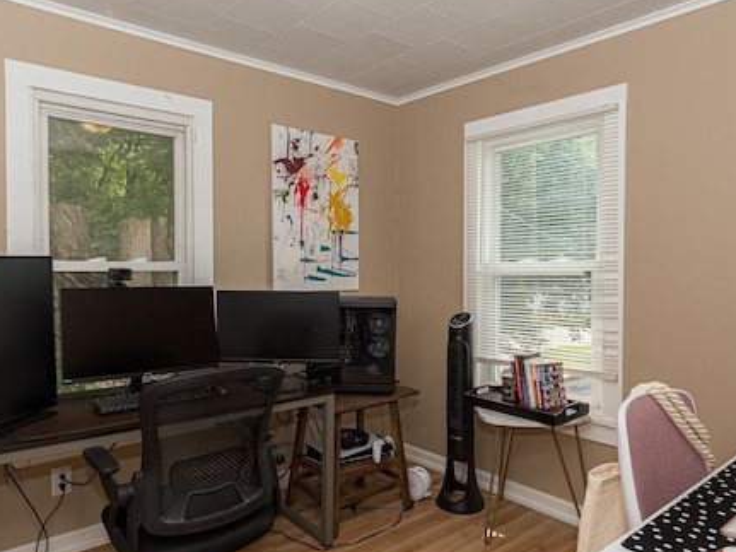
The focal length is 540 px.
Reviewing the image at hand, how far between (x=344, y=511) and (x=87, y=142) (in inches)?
91.8

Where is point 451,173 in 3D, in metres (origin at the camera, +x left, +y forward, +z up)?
(-0.53, 3.52, 0.66)

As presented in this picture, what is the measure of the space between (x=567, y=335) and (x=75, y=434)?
241 cm

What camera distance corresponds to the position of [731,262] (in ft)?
7.87

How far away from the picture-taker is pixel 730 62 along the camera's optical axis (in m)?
2.41

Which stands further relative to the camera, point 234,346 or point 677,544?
point 234,346

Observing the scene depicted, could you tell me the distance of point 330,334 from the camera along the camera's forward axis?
2.85 metres

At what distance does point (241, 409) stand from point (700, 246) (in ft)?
6.90

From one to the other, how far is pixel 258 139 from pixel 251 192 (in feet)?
1.02

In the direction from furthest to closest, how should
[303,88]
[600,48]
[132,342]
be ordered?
1. [303,88]
2. [600,48]
3. [132,342]

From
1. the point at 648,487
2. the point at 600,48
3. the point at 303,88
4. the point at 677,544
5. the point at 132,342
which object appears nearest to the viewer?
the point at 677,544

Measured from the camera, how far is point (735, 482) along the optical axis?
1470 mm

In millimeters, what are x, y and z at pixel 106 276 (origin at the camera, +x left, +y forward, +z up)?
(1298, 2631, -1)

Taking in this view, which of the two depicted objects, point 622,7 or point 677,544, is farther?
point 622,7

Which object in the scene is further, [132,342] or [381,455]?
[381,455]

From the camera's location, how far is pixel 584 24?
8.89ft

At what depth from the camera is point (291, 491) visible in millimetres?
3035

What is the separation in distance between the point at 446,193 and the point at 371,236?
575 millimetres

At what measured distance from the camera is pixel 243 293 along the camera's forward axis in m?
2.79

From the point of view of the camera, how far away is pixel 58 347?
8.09 ft

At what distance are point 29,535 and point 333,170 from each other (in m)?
2.52

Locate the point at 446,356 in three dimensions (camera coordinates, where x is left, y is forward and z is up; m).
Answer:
(-0.49, 3.47, -0.51)

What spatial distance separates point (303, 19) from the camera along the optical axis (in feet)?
8.55
